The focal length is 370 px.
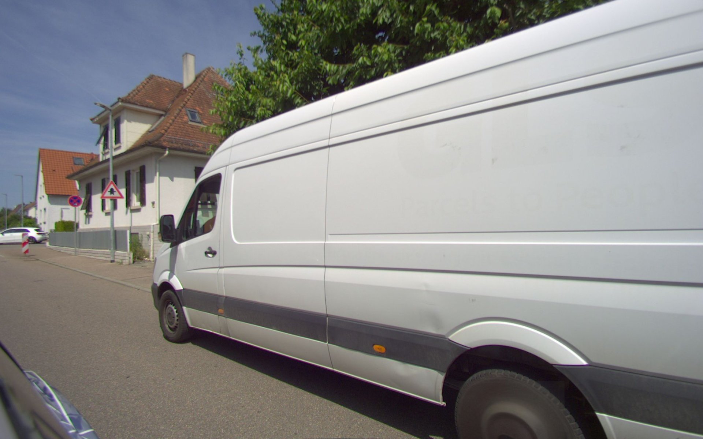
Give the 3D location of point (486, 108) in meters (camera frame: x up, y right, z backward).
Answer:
(0.63, 0.83, -2.16)

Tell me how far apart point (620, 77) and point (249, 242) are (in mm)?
3005

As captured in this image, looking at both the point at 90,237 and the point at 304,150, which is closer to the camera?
the point at 304,150

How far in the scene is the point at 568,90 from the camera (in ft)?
6.17

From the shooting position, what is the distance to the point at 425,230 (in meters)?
2.36

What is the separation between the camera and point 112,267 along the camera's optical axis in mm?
13469

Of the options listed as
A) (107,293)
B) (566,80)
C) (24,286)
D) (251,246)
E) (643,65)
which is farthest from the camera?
(24,286)

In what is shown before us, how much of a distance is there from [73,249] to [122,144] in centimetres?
685

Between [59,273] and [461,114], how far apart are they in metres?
14.7

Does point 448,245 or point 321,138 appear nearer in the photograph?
point 448,245

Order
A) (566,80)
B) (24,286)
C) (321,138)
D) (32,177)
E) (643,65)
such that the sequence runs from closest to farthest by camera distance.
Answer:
1. (643,65)
2. (566,80)
3. (321,138)
4. (24,286)
5. (32,177)

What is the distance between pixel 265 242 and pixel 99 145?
2154 centimetres

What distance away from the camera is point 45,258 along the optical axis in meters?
18.3

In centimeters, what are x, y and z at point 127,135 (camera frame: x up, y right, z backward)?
(394, -1067, -1785)

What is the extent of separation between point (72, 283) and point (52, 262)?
838cm

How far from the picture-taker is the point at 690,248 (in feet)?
4.98

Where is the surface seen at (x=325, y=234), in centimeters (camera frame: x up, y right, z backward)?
(-13, -16, -292)

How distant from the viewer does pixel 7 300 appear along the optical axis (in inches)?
298

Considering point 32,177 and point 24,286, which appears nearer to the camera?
point 24,286

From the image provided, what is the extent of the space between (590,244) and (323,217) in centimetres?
181

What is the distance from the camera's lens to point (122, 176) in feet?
57.6

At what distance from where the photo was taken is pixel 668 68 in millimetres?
1634

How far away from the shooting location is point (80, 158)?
41.8 metres
